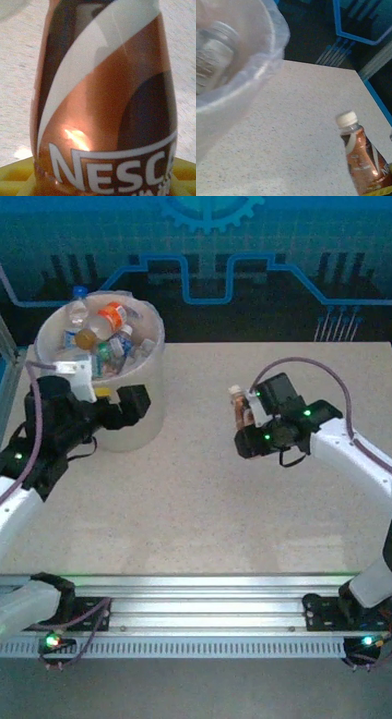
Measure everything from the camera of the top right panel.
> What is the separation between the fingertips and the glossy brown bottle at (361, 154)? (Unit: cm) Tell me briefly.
Something like 24.6 centimetres.
